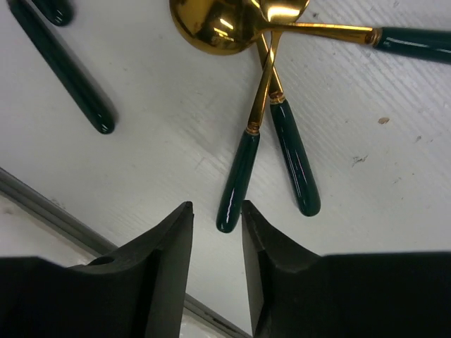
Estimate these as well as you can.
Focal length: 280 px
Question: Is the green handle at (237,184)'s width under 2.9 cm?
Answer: yes

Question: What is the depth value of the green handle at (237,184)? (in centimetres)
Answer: approx. 18.0 cm

